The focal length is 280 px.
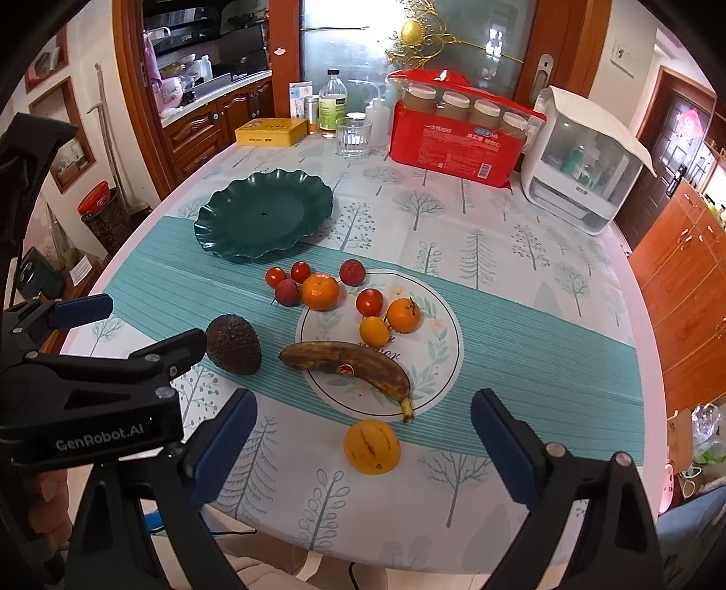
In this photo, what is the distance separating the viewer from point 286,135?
569mm

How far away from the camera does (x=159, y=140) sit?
83.8cm

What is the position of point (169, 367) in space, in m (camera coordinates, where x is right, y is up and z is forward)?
(-0.083, -0.023, 0.095)

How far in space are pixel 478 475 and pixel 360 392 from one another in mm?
164

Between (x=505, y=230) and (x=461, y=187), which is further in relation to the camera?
(x=461, y=187)

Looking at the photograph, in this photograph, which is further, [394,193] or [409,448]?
[394,193]

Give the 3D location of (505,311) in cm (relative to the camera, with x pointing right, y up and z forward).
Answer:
(20.3, 0.2, 36.4)

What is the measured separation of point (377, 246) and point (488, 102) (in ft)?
1.297

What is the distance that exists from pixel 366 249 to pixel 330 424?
252 millimetres

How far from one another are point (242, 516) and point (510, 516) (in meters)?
0.290

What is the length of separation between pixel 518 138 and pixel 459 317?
41.9cm

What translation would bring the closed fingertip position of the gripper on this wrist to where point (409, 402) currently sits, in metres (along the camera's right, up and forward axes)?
(0.046, -0.058, 0.149)

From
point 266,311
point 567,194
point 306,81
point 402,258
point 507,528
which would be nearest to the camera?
point 507,528

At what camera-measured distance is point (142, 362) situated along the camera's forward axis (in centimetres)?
8.3

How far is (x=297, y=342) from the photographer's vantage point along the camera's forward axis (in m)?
0.293

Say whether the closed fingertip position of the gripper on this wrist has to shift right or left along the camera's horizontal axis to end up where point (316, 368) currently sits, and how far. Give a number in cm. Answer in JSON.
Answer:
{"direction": "left", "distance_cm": 5.2}

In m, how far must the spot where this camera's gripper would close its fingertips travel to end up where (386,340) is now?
0.182

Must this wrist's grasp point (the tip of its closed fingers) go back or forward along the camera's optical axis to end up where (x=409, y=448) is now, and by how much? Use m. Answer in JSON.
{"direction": "forward", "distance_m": 0.133}

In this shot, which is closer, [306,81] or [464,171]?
[464,171]

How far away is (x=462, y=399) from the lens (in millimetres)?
294

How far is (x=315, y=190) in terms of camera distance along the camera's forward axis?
1.506ft

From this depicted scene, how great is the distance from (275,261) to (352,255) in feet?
0.372

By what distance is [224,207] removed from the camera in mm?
436

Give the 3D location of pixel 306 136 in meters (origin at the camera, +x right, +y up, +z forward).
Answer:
(-0.156, 0.479, 0.637)

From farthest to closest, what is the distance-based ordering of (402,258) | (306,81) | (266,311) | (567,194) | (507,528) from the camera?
(306,81) > (567,194) > (402,258) > (266,311) > (507,528)

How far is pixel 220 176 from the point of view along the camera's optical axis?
0.519 meters

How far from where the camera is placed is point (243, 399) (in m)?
0.102
